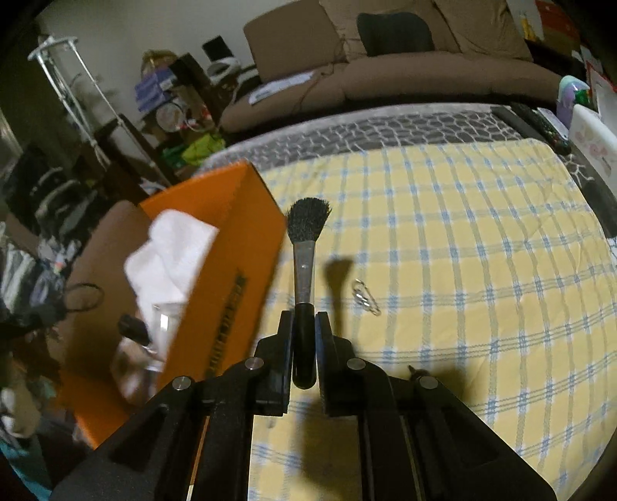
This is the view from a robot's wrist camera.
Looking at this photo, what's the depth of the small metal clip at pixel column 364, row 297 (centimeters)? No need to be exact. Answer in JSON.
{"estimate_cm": 19}
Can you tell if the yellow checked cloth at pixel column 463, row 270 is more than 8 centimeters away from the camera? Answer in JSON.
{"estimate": true}
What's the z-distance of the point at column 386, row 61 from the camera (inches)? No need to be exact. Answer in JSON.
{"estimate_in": 28}
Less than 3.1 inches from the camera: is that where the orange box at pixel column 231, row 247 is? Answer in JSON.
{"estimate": false}
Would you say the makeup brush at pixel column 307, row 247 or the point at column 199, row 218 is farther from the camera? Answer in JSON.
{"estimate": "point at column 199, row 218"}
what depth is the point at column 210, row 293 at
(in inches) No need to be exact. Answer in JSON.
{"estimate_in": 6}
